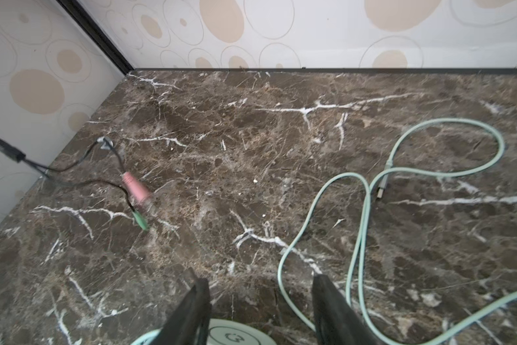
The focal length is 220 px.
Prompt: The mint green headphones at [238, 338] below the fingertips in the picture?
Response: Yes.

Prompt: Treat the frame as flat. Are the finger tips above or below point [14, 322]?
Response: In the frame, the finger tips are above point [14, 322].

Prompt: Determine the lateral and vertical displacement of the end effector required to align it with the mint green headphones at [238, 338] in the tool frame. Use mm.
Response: It's 21 millimeters to the left and 145 millimeters down in the gripper's frame.

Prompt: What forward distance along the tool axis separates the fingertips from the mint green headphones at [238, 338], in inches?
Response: Estimated 2.1 inches.

